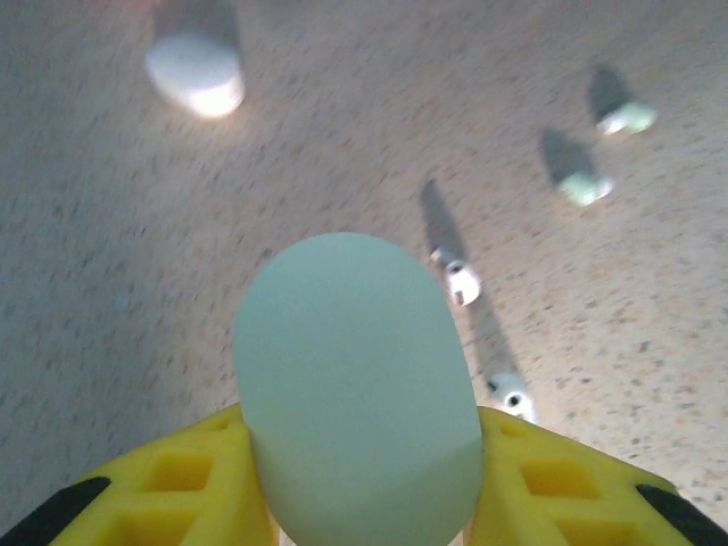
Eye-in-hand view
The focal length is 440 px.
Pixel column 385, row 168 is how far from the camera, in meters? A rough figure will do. 0.25 m.
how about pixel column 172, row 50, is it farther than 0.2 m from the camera Yes.
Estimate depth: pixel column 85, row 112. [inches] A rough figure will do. 11 in.
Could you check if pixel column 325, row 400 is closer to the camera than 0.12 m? Yes.
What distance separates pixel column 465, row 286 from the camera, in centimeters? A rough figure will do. 20 cm.
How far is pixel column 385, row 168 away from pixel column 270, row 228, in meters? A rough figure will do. 0.07 m.
